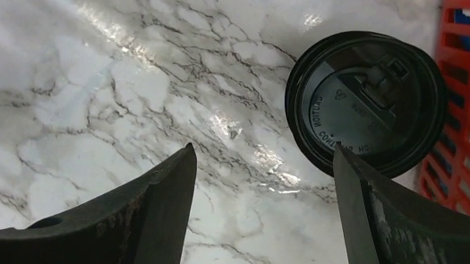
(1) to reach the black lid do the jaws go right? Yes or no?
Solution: Yes
